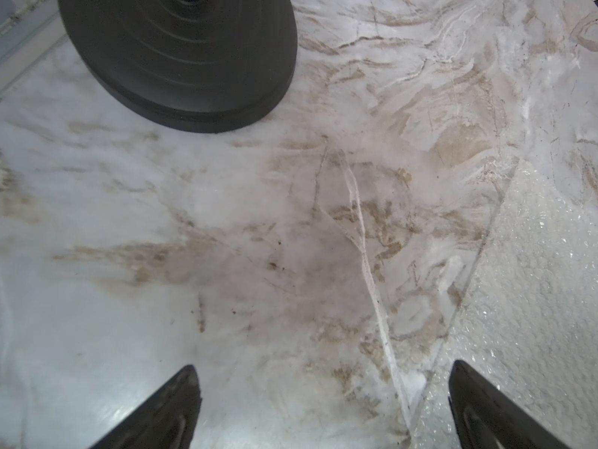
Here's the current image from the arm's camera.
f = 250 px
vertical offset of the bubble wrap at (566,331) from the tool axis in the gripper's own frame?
2.8 in down

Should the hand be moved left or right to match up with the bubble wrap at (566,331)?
right

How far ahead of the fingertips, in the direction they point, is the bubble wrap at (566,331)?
3.4 in

